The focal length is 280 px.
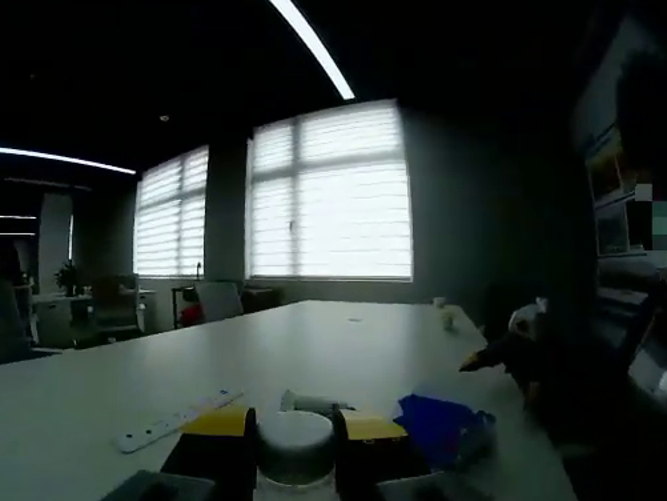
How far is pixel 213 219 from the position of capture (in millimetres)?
3198

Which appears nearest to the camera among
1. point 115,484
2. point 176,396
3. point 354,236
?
point 115,484

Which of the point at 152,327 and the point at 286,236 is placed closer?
the point at 286,236

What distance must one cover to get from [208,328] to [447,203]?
2083mm

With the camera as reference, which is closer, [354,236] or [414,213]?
[414,213]

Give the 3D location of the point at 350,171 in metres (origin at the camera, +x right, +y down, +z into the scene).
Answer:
(0.179, -0.777, 2.692)

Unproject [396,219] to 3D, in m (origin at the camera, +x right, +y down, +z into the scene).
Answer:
(0.569, -0.288, 2.515)

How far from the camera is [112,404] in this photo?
13.35 inches

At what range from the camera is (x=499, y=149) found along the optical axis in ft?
6.839

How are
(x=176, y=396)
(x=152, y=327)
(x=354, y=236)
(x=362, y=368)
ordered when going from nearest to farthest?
(x=176, y=396)
(x=362, y=368)
(x=354, y=236)
(x=152, y=327)

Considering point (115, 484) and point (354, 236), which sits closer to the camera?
point (115, 484)

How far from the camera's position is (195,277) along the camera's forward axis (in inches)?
128.25

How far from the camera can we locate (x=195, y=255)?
3319 millimetres

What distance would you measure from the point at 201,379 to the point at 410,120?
2650 mm

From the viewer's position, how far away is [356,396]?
19.54 inches

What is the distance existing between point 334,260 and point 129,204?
3.790m

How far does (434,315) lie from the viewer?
4.541 feet

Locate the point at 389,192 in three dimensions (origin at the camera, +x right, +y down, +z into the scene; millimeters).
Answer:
(522, -539, 2549)

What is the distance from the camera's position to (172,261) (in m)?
3.478

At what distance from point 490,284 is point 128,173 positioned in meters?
5.562

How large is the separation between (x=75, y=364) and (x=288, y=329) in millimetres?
799

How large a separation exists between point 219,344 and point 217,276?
2.499 meters

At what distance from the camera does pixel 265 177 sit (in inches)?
119.36
